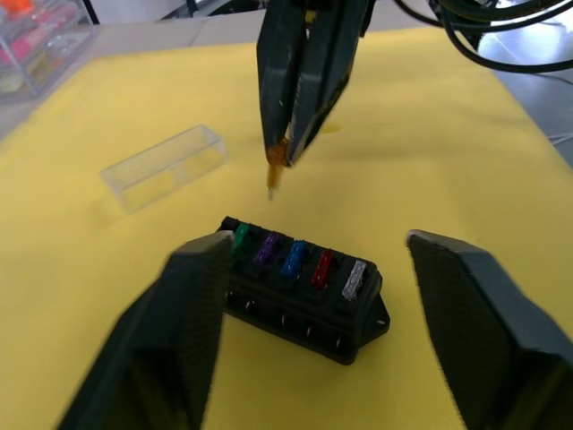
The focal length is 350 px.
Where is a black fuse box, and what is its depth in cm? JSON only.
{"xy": [313, 295], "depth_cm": 15.8}
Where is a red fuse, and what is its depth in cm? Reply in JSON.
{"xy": [319, 278], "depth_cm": 15.9}
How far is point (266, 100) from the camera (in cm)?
11.0
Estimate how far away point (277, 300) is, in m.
0.166
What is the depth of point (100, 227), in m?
0.245
